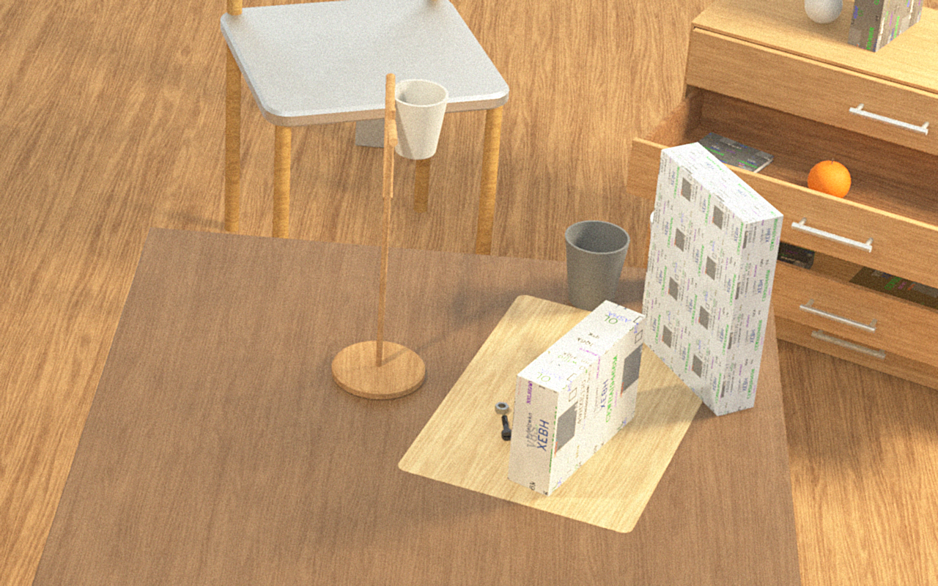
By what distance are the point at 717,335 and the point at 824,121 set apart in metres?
1.19

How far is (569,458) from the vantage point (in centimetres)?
291.5

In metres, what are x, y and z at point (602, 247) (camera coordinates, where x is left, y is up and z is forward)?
(-0.185, 0.063, 3.286)

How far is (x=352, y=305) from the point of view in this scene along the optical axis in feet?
10.63

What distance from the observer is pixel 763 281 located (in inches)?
117.42

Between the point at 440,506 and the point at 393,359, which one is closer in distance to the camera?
the point at 440,506

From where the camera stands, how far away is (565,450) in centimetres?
289.7

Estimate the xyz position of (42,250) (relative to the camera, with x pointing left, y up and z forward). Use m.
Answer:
(0.803, 0.081, 4.481)

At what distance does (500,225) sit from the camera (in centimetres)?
466.9

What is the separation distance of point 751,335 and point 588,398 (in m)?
0.26

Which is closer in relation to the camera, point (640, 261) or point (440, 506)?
point (440, 506)

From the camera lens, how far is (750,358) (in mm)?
3042

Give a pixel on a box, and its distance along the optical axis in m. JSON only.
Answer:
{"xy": [709, 277], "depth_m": 3.018}

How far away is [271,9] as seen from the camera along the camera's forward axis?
436.6 centimetres

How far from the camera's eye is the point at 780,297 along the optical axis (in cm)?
420.3

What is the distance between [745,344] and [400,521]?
515 mm

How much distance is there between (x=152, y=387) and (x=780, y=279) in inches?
58.83

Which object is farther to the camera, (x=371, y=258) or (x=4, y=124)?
(x=4, y=124)
